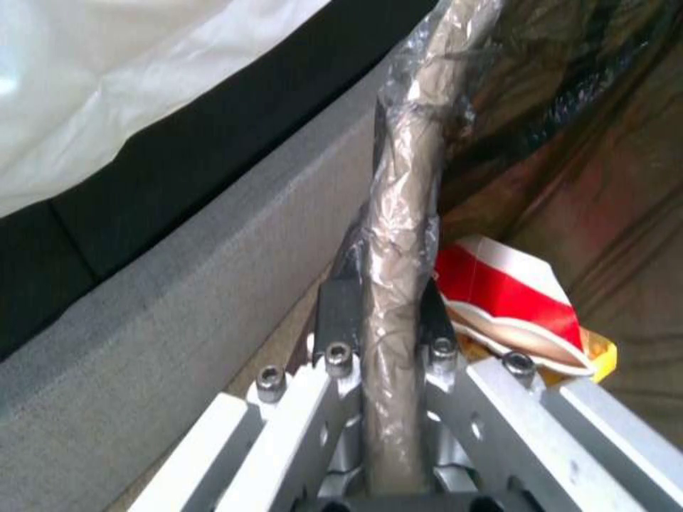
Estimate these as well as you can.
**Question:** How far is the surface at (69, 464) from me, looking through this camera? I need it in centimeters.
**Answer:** 32.5 centimeters.

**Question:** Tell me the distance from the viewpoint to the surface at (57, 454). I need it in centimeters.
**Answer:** 31.3 centimeters.

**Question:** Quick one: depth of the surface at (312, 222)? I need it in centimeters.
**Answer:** 51.4 centimeters.

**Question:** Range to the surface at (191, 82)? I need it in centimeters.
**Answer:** 26.1 centimeters.

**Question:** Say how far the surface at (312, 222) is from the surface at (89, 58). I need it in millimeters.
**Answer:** 335 millimeters.

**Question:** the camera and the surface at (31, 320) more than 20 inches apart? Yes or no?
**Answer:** No.

